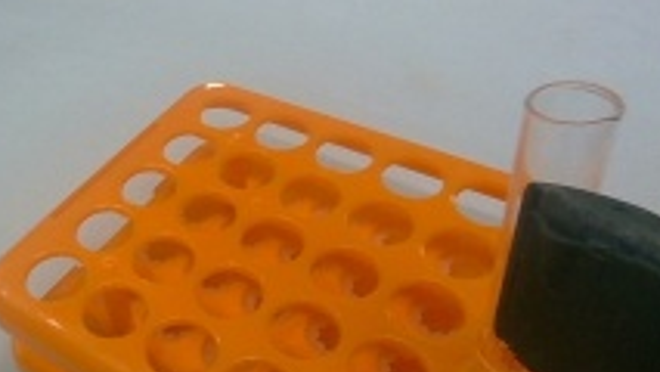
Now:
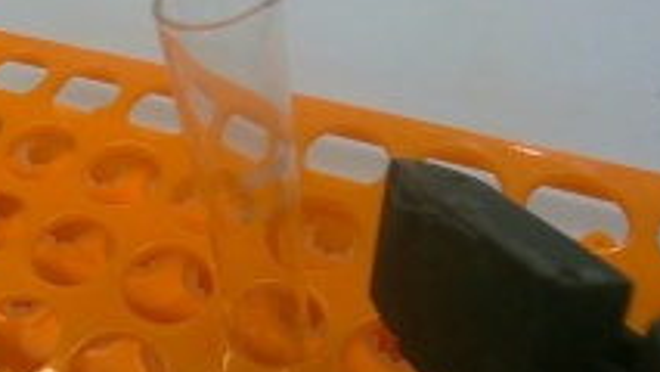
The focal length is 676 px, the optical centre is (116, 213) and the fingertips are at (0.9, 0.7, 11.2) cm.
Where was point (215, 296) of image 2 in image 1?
[469, 325]
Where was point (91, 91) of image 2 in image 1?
[346, 155]
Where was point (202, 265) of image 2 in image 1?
[456, 301]
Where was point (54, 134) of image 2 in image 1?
[319, 185]
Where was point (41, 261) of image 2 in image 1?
[317, 279]
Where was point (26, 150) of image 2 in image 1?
[292, 193]
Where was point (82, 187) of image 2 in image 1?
[349, 228]
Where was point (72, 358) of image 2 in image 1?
[352, 353]
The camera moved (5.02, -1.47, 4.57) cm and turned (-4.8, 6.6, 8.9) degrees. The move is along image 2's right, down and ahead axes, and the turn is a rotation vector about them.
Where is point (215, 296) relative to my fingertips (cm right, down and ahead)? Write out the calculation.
Match in image 1: (469, 325)
Lens distortion: small
With the camera's turn undone = (469, 325) rotated by (4.8, -6.6, -8.9) degrees = (381, 217)
Shift in x = 381 − 215 = 166 px
Pixels from centre = 381 − 116 = 265 px
Depth = (focal length × move right − pixels from centre × move ahead) ÷ shift = (676 × 5.02 − 265 × 4.57) ÷ 166 = (3393.52 − 1211.05) ÷ 166 = 2182.47 ÷ 166 = 13.1 cm
Right of the camera = (x − centre x) × depth ÷ focal length = (215 − 116) × 13.1 ÷ 676 = 1.9 cm
Down from the camera = (y − centre y) × depth ÷ focal length = (296 − 213) × 13.1 ÷ 676 = 1.6 cm
From the fingertips = (right, down, depth) − fingertips = (1.9, 1.6, 13.1) − (0.9, 0.7, 11.2) = (1.0, 0.9, 1.9) cm
Between the fingers? maybe
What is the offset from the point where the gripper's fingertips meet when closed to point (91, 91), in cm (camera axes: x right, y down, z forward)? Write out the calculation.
Match in image 1: (346, 155)
Lens distortion: small
With the camera's turn undone = (346, 155) rotated by (4.8, -6.6, -8.9) degrees = (249, 72)
Shift in x = 249 − 91 = 158 px
Pixels from centre = 249 − 116 = 133 px
Depth = (focal length × move right − pixels from centre × move ahead) ÷ shift = (676 × 5.02 − 133 × 4.57) ÷ 158 = (3393.52 − 607.81) ÷ 158 = 2785.71 ÷ 158 = 17.6 cm
Right of the camera = (x − centre x) × depth ÷ focal length = (91 − 116) × 17.6 ÷ 676 = -0.7 cm
Down from the camera = (y − centre y) × depth ÷ focal length = (91 − 213) × 17.6 ÷ 676 = -3.2 cm
From the fingertips = (right, down, depth) − fingertips = (-0.7, -3.2, 17.6) − (0.9, 0.7, 11.2) = (-1.6, -3.9, 6.4) cm
Between the fingers? no
